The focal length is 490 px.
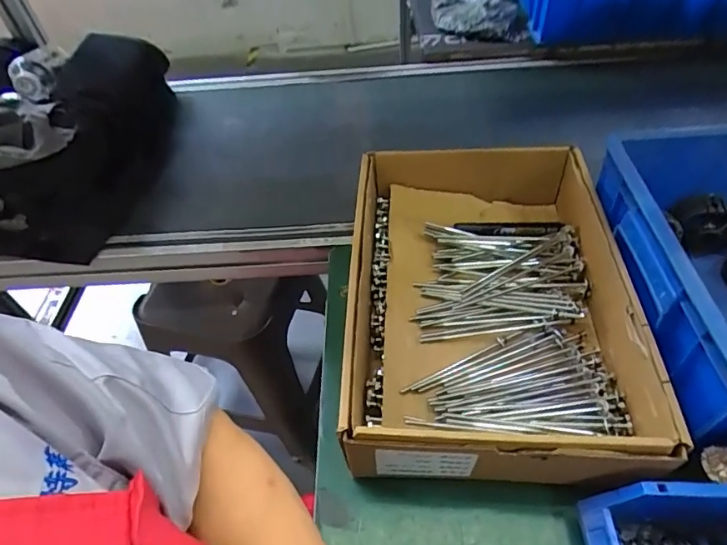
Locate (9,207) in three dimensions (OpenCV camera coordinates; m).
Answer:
(-0.468, -0.085, 0.647)

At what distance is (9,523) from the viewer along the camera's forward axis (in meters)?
0.168

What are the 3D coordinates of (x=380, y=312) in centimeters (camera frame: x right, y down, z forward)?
(1.8, 4.2, 51.5)

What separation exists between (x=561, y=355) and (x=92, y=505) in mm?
419

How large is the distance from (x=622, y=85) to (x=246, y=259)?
90.5 cm

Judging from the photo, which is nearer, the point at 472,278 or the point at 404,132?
the point at 472,278

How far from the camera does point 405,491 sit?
444 mm

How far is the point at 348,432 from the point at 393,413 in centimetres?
7.4

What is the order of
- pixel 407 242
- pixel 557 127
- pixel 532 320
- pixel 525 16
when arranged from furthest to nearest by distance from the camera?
pixel 557 127 → pixel 525 16 → pixel 407 242 → pixel 532 320

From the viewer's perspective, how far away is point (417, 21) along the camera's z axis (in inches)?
44.97

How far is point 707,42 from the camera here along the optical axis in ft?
3.238

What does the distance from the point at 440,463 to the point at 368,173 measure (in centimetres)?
34.4

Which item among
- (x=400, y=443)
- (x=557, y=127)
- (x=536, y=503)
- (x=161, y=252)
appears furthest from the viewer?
(x=557, y=127)

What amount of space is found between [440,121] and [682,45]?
0.510 meters

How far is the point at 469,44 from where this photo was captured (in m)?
1.014

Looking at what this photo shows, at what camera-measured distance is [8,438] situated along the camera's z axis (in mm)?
180

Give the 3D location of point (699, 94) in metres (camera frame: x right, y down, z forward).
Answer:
(0.731, -0.387, 1.063)

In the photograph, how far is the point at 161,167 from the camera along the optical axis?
791mm

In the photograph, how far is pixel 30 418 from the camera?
0.192 meters

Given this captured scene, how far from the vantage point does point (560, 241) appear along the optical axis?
566 millimetres

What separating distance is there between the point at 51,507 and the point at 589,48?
111.8cm

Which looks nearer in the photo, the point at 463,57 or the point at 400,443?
the point at 400,443

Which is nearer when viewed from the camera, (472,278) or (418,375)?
(418,375)
